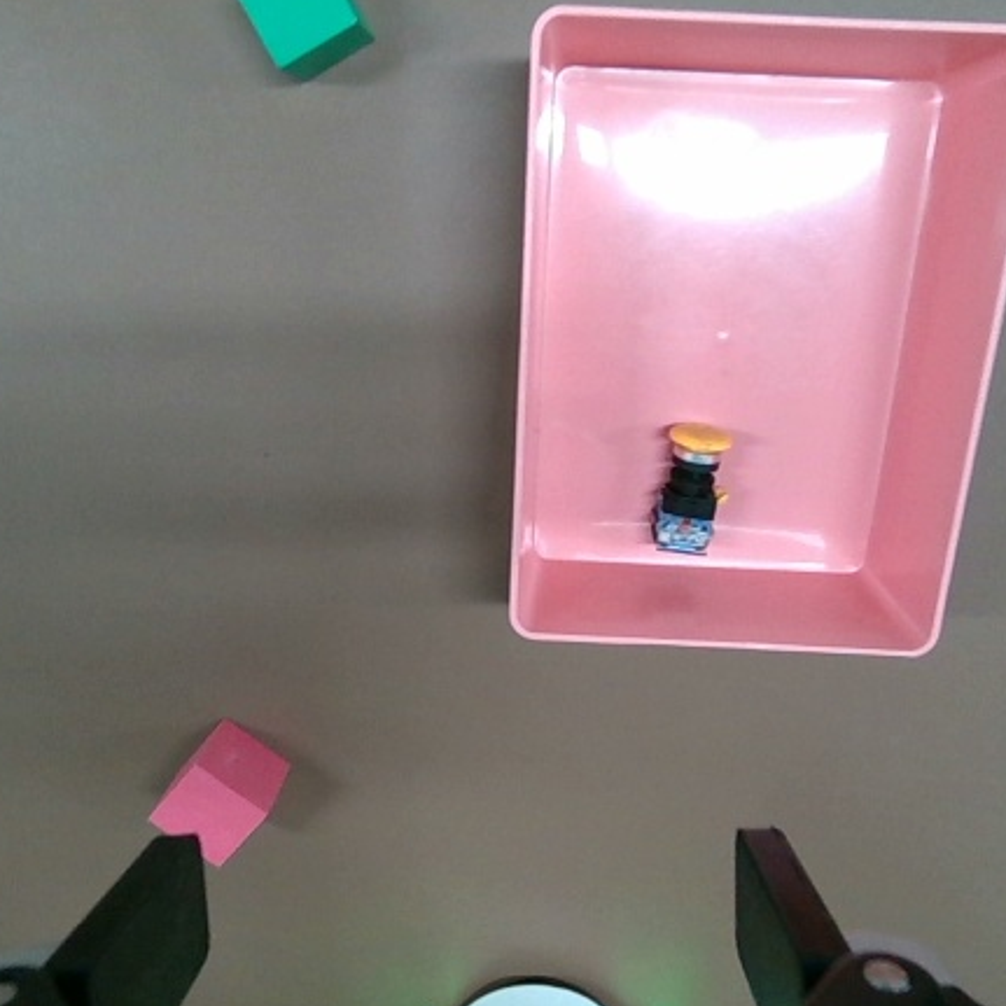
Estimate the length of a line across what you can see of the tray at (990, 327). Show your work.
Real size ≈ 32.5 cm
Opposite edges: (766, 648), (793, 20)
Apparent size = sqrt((793 - 766)^2 + (648 - 20)^2) = 629 px
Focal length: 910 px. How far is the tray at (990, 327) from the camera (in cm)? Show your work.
Depth = focal length * real size / apparent size = 910 * 32.5 / 629 = 47.0 cm
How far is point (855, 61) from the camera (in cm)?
47.3
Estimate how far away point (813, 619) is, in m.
0.54
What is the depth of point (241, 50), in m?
0.51
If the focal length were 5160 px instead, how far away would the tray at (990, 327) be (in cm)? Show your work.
Depth = focal length * real size / apparent size = 5160 * 32.5 / 629 = 266.6 cm
